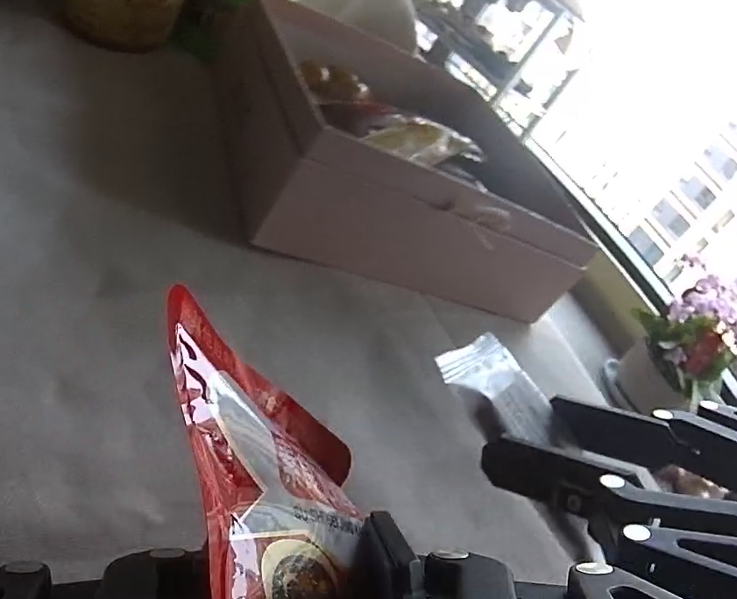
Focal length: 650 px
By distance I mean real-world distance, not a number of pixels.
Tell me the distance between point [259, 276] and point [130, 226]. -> 6.2 cm.
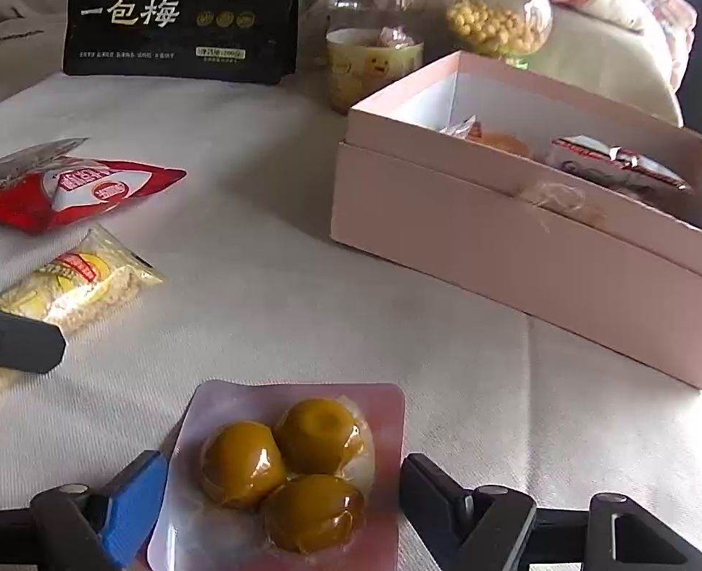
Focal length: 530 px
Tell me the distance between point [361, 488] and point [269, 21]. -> 43.5 cm.
